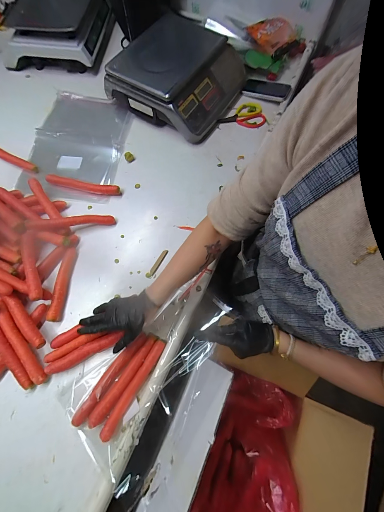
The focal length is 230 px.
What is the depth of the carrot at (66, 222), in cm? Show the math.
Edges: (26, 226), (114, 218)
True size ≈ 21.3 cm
Apparent size = √((114 - 26)² + (226 - 218)²) = 88 px
Distance from the camera = focal length × true size / apparent size = 230 × 21.3 / 88 = 55.7 cm
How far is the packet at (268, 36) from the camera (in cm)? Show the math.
Edges: (255, 44), (288, 21)
True size ≈ 14.0 cm
Apparent size = √((288 - 255)² + (44 - 21)²) = 40 px
Distance from the camera = focal length × true size / apparent size = 230 × 14.0 / 40 = 80.5 cm
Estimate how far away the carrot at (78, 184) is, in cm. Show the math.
Edges: (45, 179), (121, 193)
True size ≈ 20.9 cm
Apparent size = √((121 - 45)² + (193 - 179)²) = 77 px
Distance from the camera = focal length × true size / apparent size = 230 × 20.9 / 77 = 62.4 cm
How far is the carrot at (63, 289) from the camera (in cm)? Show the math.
Edges: (72, 246), (52, 322)
True size ≈ 18.0 cm
Apparent size = √((72 - 52)² + (322 - 246)²) = 79 px
Distance from the camera = focal length × true size / apparent size = 230 × 18.0 / 79 = 52.4 cm
